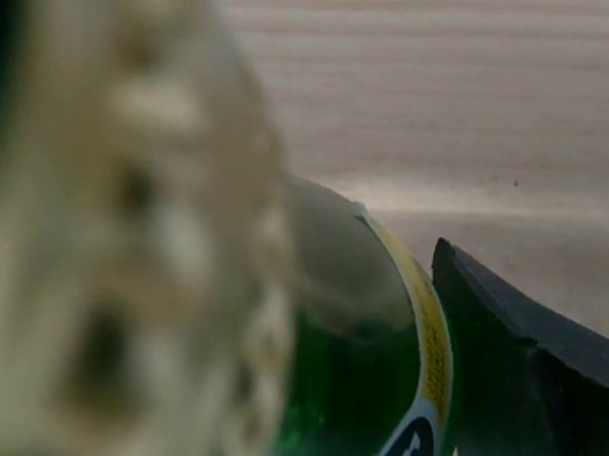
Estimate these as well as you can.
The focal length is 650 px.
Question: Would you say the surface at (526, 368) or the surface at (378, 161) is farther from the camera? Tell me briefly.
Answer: The surface at (378, 161), I'd say.

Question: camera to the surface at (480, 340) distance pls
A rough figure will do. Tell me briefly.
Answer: Close to 10 cm.

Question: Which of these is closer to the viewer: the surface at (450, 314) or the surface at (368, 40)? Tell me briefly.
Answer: The surface at (450, 314) sits closer.

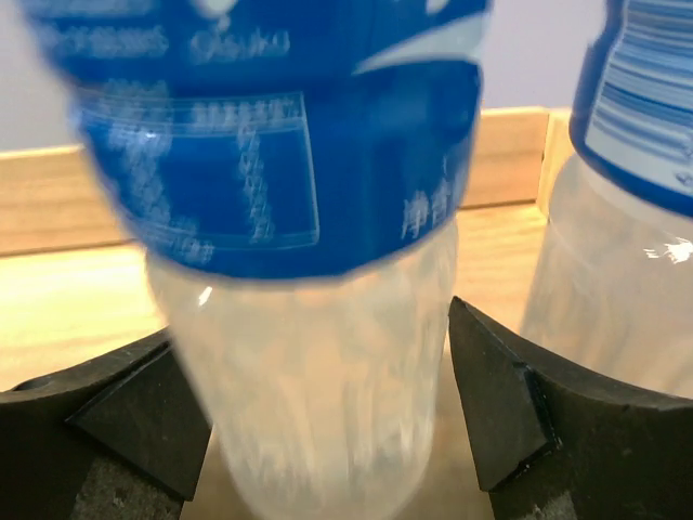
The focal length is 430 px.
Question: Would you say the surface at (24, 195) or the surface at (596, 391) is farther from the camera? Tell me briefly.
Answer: The surface at (24, 195), I'd say.

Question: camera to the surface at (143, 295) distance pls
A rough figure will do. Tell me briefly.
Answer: Close to 19 cm.

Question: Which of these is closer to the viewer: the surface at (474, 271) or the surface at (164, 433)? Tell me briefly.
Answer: The surface at (164, 433) sits closer.

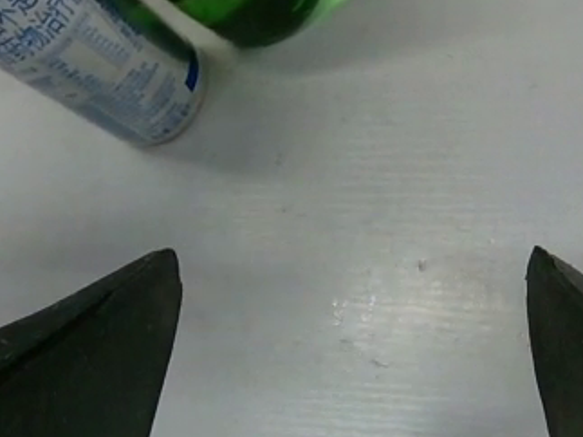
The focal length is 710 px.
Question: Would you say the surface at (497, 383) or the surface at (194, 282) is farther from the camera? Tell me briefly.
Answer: The surface at (194, 282), I'd say.

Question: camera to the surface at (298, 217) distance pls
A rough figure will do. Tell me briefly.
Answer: Close to 27 cm.

